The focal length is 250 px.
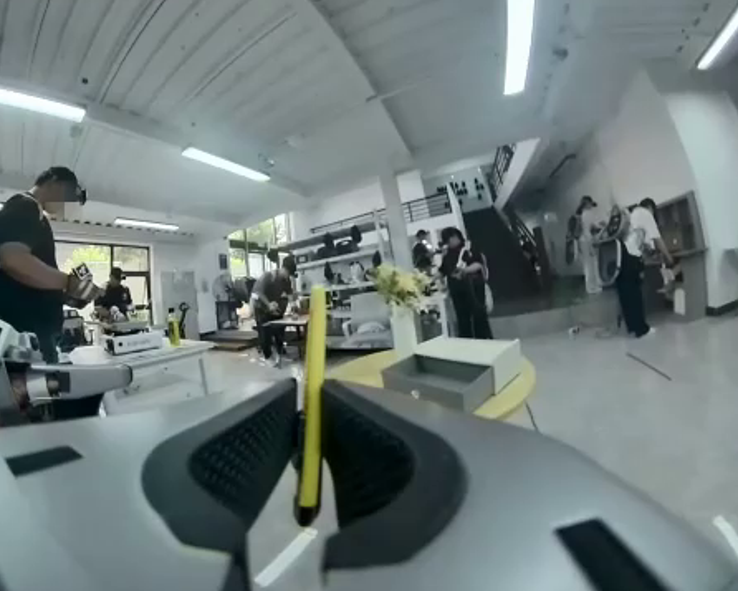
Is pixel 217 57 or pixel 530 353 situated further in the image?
pixel 530 353

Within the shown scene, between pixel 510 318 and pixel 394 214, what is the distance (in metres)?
2.324

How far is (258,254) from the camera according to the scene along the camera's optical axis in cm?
576.2

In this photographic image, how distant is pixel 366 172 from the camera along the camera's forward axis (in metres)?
3.860

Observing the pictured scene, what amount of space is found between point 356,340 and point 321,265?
1397mm

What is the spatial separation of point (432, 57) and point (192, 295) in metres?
6.633

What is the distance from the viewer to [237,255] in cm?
548.0

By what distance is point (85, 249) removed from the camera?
3228mm

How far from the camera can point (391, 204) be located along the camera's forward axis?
375.7 centimetres

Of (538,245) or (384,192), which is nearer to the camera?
(384,192)

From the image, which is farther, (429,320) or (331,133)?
(429,320)

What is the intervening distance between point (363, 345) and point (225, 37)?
350.2 cm

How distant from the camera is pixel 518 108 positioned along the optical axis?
274.1 cm

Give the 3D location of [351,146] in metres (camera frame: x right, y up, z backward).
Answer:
(-0.184, 2.129, -3.193)

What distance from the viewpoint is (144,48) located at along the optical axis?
2.727 ft

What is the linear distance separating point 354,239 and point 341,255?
13.38 inches

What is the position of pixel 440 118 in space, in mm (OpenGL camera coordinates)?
(1061, 2299, -2850)

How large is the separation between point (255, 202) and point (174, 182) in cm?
174.5

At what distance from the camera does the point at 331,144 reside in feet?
10.019

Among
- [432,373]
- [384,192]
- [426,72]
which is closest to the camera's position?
[432,373]

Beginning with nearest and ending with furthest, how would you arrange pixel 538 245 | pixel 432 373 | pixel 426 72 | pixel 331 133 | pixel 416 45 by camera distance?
pixel 432 373 < pixel 416 45 < pixel 426 72 < pixel 331 133 < pixel 538 245

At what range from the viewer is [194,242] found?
210.79 inches

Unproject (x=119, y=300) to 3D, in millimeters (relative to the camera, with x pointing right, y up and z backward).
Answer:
(-3426, -204, -2443)
